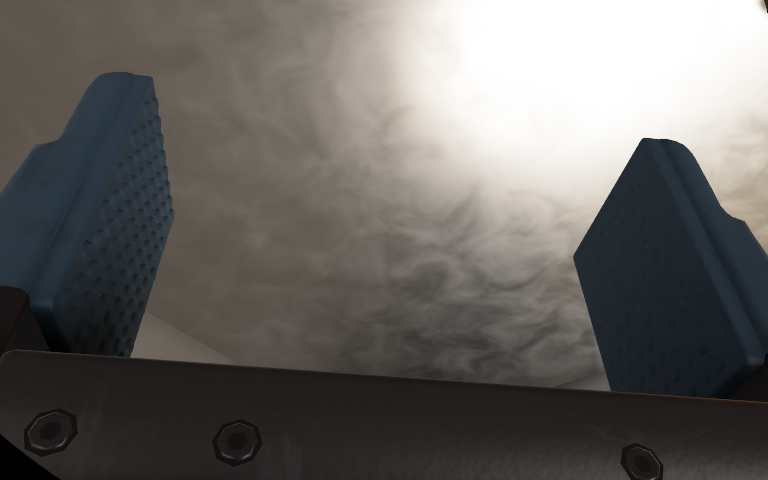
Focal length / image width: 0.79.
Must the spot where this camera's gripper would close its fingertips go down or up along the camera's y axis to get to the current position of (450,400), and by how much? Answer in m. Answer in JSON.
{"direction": "down", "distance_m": 0.031}

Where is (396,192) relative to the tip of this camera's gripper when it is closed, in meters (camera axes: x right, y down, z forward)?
(0.010, -0.035, 0.479)

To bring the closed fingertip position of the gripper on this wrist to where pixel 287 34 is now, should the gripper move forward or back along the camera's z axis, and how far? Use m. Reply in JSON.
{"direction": "forward", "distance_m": 0.352}

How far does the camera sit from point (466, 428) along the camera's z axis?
6.6cm

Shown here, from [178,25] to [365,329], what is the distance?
1.461ft

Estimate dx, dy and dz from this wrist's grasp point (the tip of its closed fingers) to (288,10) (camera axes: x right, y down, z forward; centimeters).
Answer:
(-7.6, -16.3, 33.7)

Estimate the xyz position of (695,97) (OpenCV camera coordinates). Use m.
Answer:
(0.271, -0.124, 0.529)

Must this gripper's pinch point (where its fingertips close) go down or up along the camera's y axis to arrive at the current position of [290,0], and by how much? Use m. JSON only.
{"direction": "up", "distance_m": 0.169}

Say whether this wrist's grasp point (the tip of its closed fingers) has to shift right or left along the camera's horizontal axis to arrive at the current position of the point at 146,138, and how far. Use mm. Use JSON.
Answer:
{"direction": "left", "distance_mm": 44}

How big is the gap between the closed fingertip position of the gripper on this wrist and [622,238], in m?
0.049

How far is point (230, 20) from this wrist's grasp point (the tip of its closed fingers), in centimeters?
39.6

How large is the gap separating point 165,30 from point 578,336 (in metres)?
0.615

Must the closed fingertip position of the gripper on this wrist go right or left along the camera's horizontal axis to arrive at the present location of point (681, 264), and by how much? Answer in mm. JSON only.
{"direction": "right", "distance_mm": 50}

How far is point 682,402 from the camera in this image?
72 millimetres

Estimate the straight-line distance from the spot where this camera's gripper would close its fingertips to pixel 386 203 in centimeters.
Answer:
49.1

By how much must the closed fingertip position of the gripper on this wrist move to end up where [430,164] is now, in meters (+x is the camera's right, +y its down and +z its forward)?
(0.043, -0.059, 0.453)

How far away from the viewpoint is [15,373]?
2.45 inches

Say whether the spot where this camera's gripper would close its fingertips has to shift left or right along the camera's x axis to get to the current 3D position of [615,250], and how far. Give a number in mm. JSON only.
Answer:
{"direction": "right", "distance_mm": 47}

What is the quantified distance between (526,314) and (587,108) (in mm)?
312

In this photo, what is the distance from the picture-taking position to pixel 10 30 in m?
0.478
